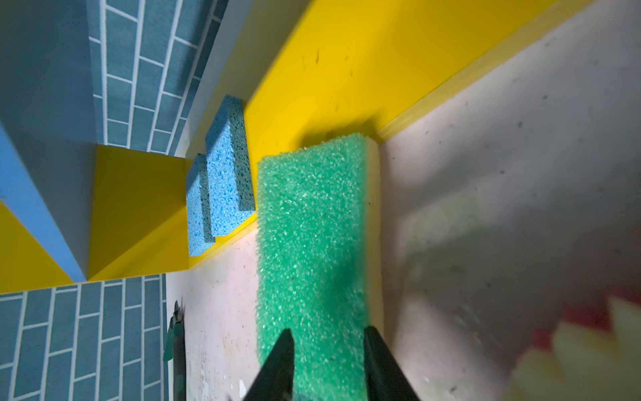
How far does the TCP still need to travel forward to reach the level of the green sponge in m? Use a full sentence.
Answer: The fingertips would draw even with the green sponge after a forward move of 0.038m.
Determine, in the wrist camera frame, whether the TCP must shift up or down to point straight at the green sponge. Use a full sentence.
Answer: In my own camera frame, to point at the green sponge I have to go up.
